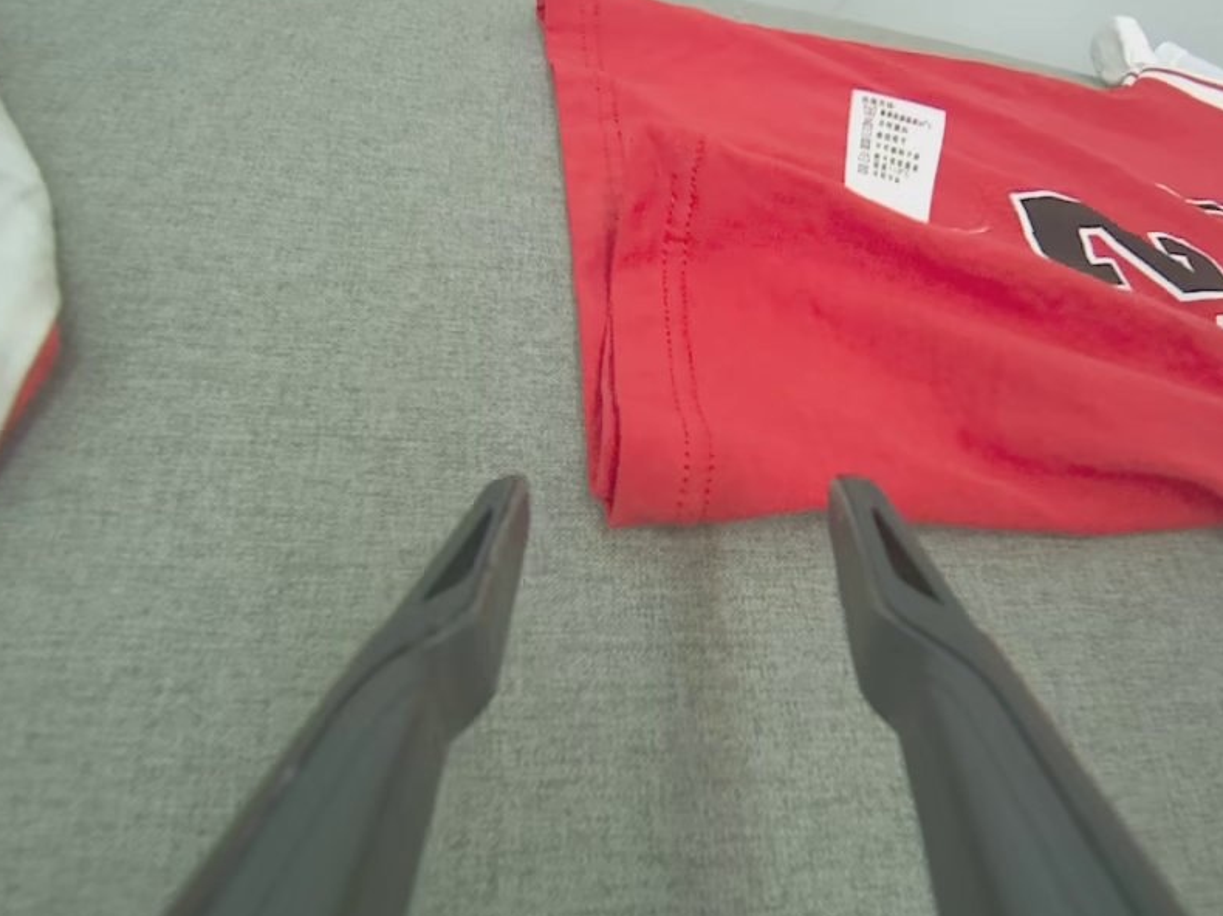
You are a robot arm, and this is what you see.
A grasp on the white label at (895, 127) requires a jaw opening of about 2.3cm.
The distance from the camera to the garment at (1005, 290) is 18.5cm.
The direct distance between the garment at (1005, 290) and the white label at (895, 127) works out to 4.8cm.
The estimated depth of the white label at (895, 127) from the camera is 18.4cm.
